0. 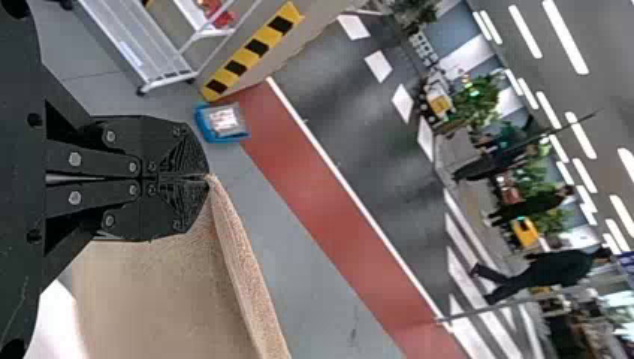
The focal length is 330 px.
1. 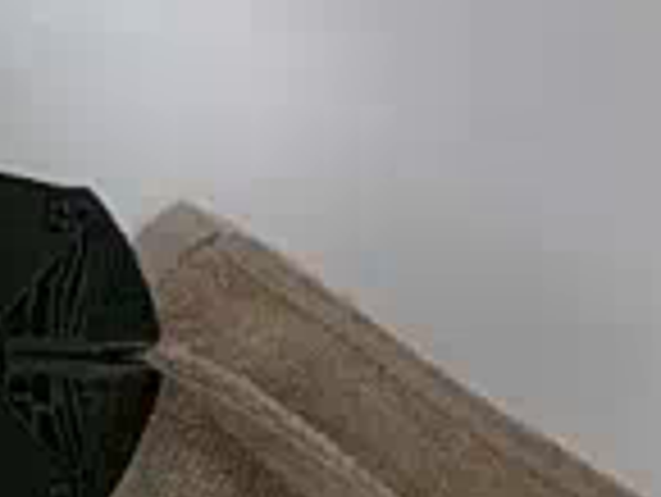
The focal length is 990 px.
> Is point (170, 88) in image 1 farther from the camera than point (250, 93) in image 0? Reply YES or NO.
NO
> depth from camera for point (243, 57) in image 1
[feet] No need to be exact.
1
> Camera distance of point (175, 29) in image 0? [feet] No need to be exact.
6
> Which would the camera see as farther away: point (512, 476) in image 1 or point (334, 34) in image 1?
point (334, 34) in image 1
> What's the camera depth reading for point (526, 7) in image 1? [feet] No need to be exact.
1
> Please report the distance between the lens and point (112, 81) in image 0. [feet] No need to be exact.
5
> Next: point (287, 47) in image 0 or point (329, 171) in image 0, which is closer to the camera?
point (287, 47) in image 0
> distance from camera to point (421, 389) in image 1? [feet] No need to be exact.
1
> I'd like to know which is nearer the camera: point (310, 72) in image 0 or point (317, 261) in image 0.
point (317, 261) in image 0
